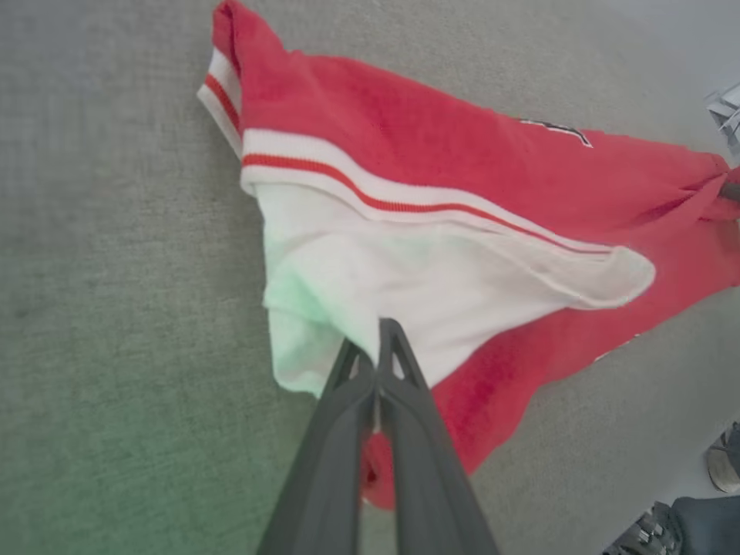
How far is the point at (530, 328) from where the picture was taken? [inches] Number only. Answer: 7.3
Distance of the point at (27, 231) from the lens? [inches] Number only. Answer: 4.7
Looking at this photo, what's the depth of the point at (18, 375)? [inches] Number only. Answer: 4.2
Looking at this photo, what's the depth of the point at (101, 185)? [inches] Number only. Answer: 5.2
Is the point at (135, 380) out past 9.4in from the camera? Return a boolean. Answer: False
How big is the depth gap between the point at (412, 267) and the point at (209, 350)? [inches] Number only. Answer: 1.0
